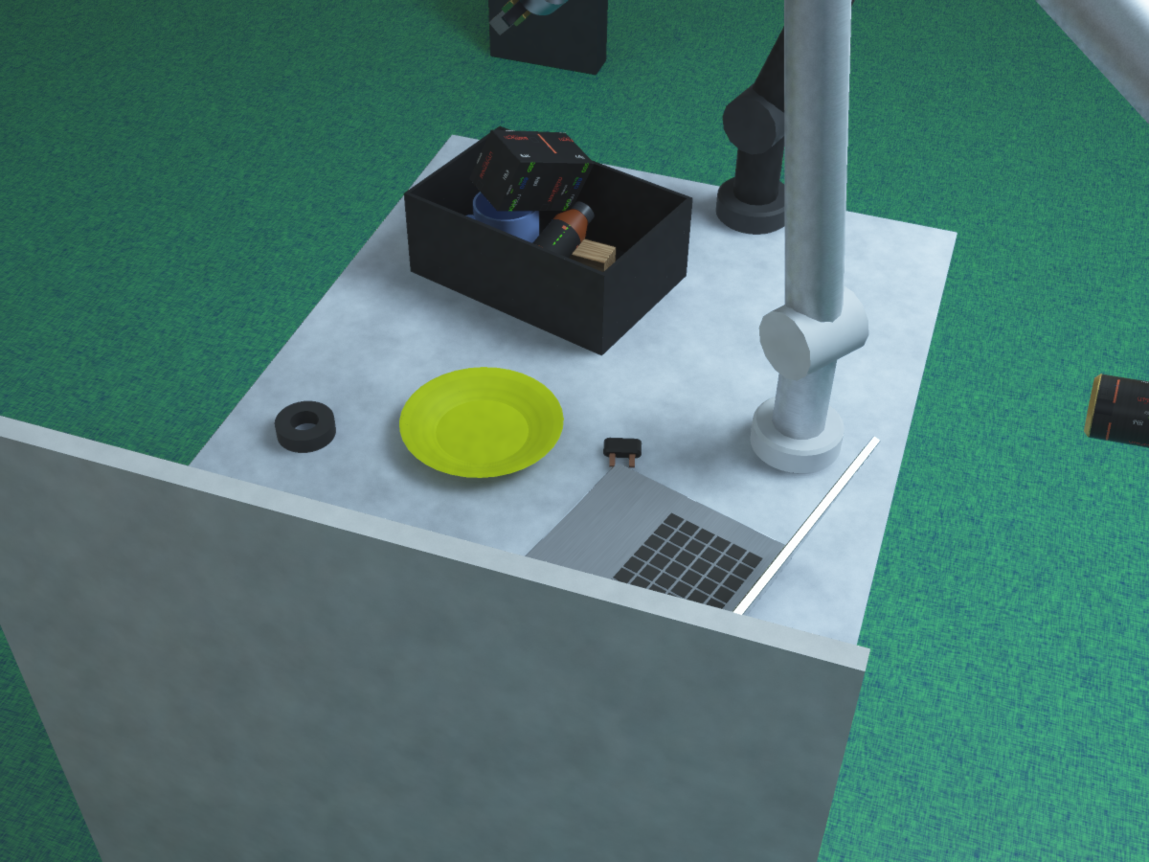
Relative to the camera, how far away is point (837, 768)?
988mm

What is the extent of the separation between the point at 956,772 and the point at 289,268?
6.289 ft

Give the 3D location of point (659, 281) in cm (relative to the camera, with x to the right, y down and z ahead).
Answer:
(10.6, -18.8, 171.5)

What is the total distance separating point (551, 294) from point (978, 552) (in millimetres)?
1328

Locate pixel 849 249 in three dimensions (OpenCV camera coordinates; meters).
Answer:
(0.369, -0.243, 1.829)

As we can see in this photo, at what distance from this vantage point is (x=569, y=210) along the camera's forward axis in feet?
5.661

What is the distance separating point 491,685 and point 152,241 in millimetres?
2571

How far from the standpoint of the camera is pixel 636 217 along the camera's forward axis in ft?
5.798

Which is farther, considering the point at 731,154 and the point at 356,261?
the point at 731,154

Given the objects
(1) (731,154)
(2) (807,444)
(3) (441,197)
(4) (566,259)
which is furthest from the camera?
(1) (731,154)

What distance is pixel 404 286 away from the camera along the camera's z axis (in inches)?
69.20

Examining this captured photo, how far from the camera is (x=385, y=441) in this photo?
1.545 meters

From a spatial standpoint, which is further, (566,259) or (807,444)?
(566,259)

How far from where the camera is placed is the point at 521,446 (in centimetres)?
153.5

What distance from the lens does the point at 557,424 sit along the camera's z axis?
153.9cm

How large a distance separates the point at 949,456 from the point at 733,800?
6.219 ft

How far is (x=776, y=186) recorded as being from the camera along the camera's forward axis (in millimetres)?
1834
